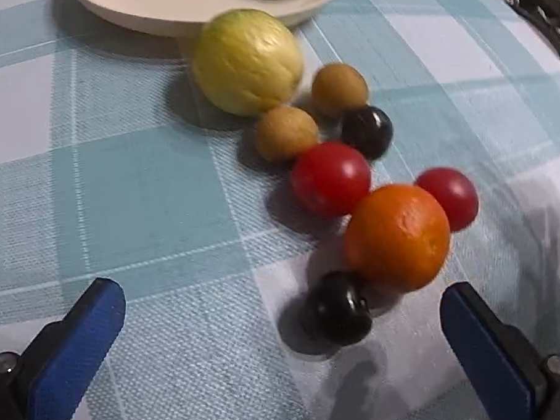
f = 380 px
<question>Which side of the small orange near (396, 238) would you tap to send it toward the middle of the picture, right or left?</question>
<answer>right</answer>
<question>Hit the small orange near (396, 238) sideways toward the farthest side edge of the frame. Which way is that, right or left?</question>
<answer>left</answer>
